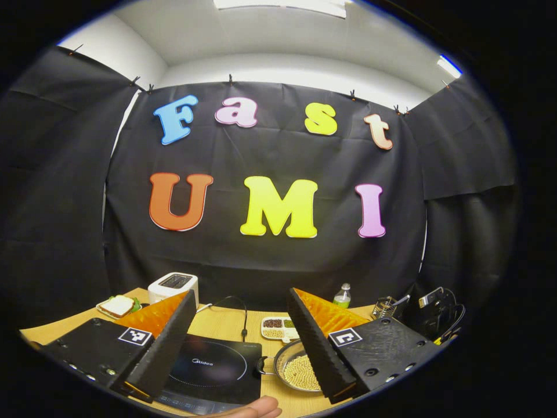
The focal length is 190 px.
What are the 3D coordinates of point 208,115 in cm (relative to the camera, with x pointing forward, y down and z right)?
(80.9, -56.7, -34.8)

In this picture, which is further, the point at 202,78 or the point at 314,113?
the point at 202,78

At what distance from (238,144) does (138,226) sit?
2.138 feet

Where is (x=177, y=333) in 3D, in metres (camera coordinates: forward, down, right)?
(0.076, 0.088, -0.057)

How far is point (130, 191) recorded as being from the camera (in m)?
0.680

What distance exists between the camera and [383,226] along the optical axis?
2.620 ft

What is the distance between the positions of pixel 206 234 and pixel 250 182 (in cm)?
32.0

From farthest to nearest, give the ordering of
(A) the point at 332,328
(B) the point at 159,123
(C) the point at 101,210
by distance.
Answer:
(B) the point at 159,123 > (C) the point at 101,210 > (A) the point at 332,328

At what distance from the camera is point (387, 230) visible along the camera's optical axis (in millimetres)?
794

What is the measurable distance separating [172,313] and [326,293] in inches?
31.45

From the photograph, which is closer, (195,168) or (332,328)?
(332,328)

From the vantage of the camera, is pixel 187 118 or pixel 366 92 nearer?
pixel 187 118

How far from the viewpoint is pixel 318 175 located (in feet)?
2.776

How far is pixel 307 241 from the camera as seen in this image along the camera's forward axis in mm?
790

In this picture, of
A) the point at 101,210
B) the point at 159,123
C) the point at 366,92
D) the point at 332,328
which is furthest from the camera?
the point at 366,92

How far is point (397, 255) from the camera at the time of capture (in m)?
0.762

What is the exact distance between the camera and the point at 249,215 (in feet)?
2.571

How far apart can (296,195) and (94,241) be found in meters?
0.995

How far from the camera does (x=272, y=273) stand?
29.69 inches

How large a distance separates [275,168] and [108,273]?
1.025 meters

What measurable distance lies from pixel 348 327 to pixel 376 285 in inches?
33.82

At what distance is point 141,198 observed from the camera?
69.3cm

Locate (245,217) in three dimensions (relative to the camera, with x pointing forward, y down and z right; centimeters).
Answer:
(78.1, 4.4, -13.9)
